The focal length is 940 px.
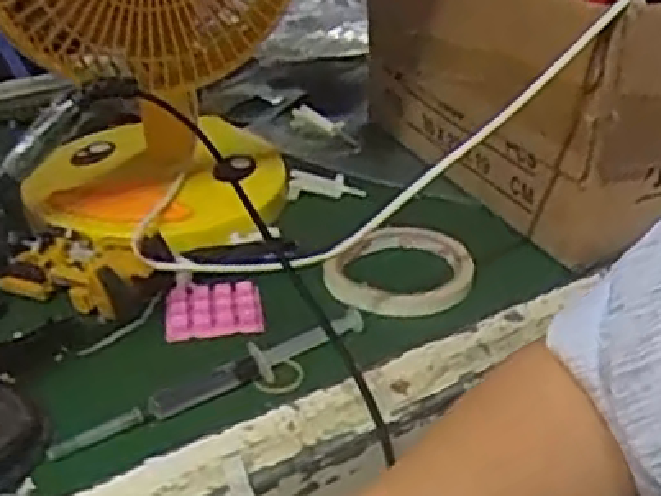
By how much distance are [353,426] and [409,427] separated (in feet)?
0.11

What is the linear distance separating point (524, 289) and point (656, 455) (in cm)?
33.2

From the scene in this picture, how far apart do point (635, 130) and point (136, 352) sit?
0.34 metres

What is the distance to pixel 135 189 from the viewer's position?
27.95 inches

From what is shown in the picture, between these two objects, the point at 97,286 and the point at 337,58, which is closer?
the point at 97,286

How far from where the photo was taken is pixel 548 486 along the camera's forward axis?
33.9 cm

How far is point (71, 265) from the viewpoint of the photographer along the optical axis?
635 millimetres

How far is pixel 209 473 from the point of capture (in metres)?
0.47

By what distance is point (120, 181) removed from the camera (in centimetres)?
72.1

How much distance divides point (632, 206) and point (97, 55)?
0.37 metres

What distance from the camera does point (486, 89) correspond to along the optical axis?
66.7 centimetres

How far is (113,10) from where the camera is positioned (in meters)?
0.59

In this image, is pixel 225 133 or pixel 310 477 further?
pixel 225 133

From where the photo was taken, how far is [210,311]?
602 mm

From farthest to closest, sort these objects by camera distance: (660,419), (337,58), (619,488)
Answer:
(337,58)
(619,488)
(660,419)

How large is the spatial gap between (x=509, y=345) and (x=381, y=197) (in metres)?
0.22

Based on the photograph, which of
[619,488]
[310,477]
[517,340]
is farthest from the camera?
[517,340]

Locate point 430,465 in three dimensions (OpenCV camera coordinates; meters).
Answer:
(0.036, 0.077, 0.331)

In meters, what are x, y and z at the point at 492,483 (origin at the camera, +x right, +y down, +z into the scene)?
(0.056, 0.081, 0.319)

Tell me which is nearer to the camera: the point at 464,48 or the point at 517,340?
the point at 517,340

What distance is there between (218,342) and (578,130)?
0.857 feet

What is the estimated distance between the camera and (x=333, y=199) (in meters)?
0.73

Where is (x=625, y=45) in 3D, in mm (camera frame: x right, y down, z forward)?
(176, -121, 552)
